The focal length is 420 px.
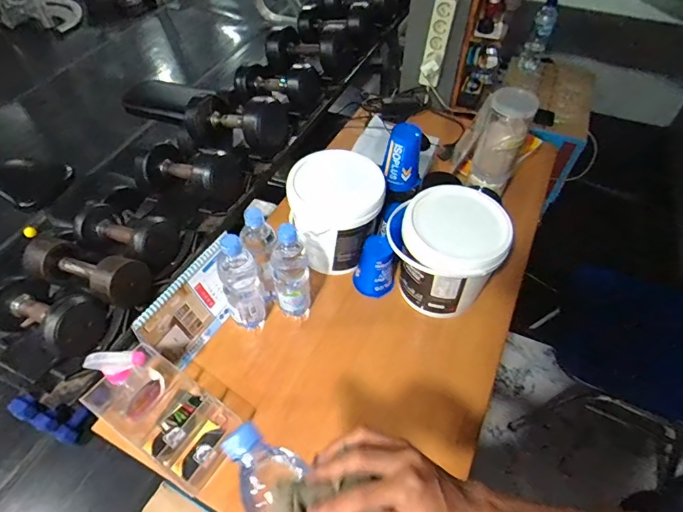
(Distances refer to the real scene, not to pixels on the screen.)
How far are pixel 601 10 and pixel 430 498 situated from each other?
234.5cm

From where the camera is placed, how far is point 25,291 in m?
0.82

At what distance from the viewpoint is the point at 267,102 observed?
1103mm

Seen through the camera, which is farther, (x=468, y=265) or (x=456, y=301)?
(x=456, y=301)

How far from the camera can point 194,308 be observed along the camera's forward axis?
0.81 metres

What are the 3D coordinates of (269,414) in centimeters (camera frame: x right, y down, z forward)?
(-12.9, 28.3, 75.6)

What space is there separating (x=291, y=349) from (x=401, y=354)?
27.9 cm

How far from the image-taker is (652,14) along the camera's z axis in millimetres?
1747

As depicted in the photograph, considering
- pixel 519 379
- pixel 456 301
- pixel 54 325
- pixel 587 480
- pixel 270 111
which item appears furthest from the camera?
pixel 519 379

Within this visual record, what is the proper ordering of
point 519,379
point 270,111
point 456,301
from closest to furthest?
point 456,301, point 270,111, point 519,379

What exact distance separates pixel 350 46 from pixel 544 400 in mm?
1504

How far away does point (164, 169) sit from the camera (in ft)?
3.40

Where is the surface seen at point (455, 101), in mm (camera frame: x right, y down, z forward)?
(413, -559, 1538)

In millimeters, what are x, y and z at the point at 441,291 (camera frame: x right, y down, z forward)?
(187, 67, 804)

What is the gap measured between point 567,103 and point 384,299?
125.4cm

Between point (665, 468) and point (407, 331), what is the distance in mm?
1226

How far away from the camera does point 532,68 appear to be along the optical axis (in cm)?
178.9

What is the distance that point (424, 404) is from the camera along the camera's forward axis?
2.503 feet

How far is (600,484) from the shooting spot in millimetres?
1497

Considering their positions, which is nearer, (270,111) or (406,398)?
(406,398)

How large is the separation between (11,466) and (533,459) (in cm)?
184.6

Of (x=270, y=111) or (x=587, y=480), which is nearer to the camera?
(x=270, y=111)

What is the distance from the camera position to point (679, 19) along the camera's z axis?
71.10 inches
